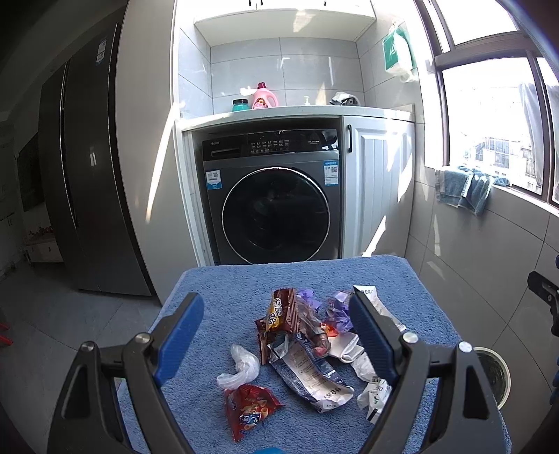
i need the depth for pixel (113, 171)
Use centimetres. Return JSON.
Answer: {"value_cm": 81.0}
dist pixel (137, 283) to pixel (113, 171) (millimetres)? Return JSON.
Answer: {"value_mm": 669}
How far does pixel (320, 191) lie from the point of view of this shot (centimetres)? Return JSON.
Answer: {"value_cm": 88.8}
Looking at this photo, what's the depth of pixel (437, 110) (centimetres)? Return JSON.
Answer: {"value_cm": 69.4}
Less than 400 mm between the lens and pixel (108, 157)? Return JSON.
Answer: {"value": false}
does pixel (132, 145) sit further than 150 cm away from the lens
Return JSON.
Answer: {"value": false}
